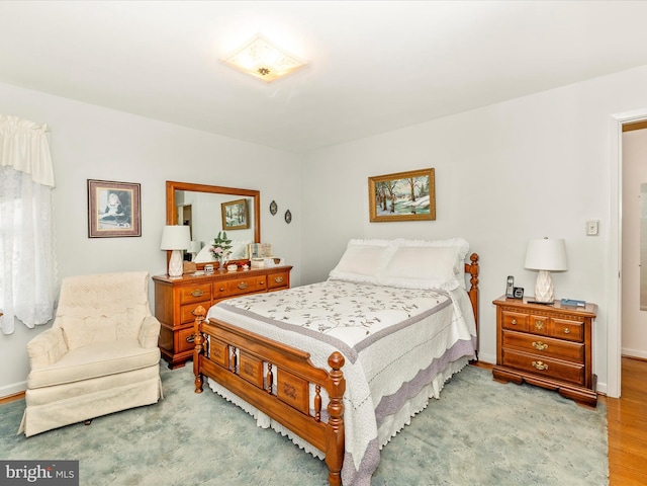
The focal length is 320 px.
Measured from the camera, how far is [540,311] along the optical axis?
2.63 m

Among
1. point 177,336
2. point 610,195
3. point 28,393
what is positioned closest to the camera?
point 28,393

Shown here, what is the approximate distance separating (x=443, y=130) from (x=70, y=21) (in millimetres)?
3261

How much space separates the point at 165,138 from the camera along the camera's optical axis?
3621 millimetres

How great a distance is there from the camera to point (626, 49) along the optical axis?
223cm

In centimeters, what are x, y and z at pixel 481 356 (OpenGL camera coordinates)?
(163, -117, -330)

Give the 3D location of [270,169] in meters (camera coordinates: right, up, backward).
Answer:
(-0.78, 1.08, -4.73)

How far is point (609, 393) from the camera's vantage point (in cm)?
260

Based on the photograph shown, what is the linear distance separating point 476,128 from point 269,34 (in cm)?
231

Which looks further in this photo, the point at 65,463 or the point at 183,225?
the point at 183,225

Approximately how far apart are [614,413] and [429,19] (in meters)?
3.00

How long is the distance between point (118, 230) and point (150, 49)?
1890 millimetres

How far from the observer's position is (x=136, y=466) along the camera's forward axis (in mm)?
1843

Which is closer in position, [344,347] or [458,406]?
[344,347]

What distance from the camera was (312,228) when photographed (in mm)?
4977

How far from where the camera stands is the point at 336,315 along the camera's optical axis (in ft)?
7.28

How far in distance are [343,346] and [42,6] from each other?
2487 millimetres

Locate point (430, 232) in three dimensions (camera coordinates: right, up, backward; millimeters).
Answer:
(1235, 123, -3711)

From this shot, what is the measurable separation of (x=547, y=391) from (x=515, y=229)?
4.69 feet

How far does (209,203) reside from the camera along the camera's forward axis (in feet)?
13.2

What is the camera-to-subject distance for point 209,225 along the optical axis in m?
4.00

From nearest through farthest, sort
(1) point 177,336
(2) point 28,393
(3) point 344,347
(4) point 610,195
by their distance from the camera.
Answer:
(3) point 344,347
(2) point 28,393
(4) point 610,195
(1) point 177,336

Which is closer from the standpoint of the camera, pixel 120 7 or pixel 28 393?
pixel 120 7
